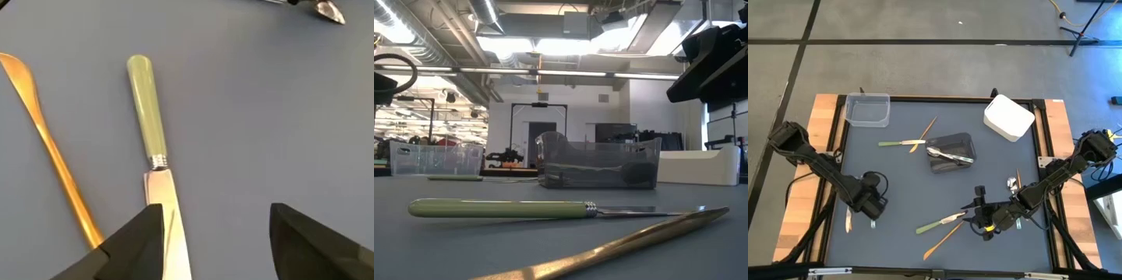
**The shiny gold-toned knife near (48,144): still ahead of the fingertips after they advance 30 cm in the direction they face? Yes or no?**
No

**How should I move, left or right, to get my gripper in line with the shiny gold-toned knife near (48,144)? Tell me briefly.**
Should be left.

